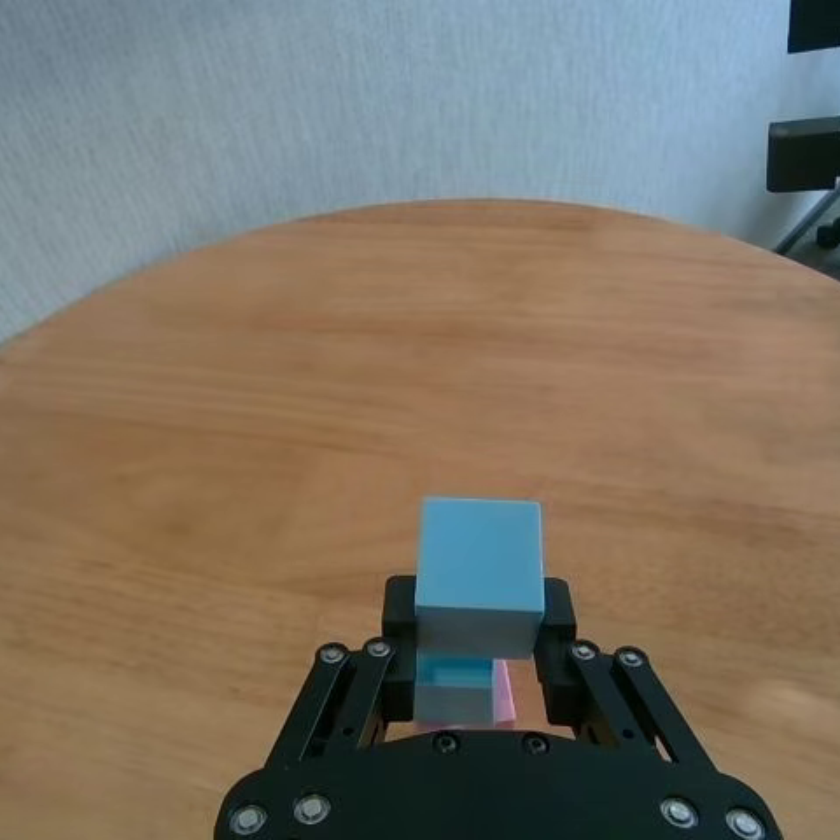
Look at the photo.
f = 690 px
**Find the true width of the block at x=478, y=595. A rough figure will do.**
3 cm

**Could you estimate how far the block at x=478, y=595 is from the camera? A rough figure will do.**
16 cm

